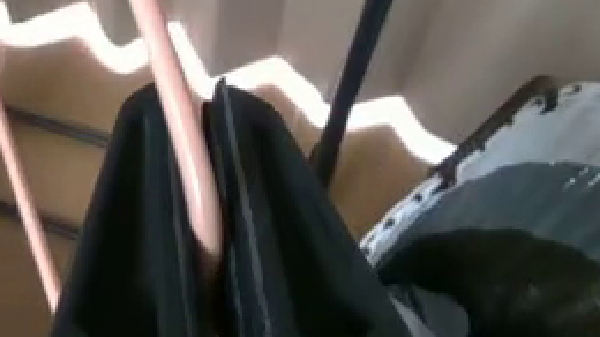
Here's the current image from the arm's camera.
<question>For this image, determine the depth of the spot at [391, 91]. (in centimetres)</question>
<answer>Estimated at 119.5 centimetres.</answer>
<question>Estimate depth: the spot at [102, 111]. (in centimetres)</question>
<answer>I'd estimate 113.3 centimetres.</answer>
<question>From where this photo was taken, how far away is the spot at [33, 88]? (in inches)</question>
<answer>Somewhere near 44.4 inches.</answer>
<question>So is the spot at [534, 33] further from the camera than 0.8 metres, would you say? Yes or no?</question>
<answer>Yes.</answer>
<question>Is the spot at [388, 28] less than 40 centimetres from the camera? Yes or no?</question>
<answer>No.</answer>
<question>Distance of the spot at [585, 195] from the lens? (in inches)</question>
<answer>The depth is 38.5 inches.</answer>
